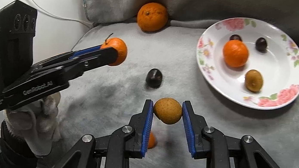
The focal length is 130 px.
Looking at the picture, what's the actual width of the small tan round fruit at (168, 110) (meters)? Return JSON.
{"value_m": 0.027}
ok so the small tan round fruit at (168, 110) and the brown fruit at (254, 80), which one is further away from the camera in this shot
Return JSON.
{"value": "brown fruit"}
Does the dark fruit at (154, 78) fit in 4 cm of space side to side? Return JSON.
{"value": true}
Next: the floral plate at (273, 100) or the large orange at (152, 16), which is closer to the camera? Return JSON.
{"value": "floral plate"}
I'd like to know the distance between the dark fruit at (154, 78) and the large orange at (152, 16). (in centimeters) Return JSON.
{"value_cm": 14.8}
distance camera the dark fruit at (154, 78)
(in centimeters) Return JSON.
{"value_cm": 19.4}
